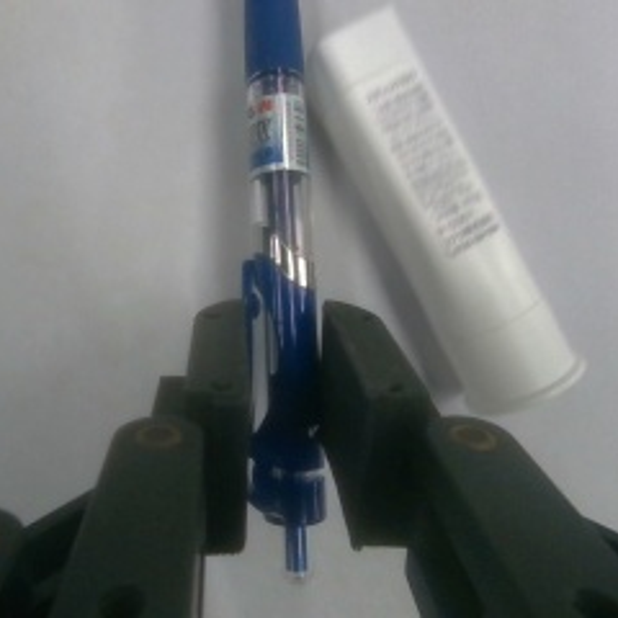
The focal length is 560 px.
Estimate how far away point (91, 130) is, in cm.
12.7
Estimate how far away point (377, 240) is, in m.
0.137
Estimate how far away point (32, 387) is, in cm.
12.6
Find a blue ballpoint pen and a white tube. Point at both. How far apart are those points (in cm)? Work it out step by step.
Blue ballpoint pen: at (279, 233), depth ≈ 9.1 cm
White tube: at (444, 220), depth ≈ 11.5 cm
Difference across the image ≈ 3.7 cm
Depth difference = 11.5 - 9.1 = 2.4 cm
Total distance = √(difference across the image² + depth difference²) = √(3.7² + 2.4²) = 4.4 cm
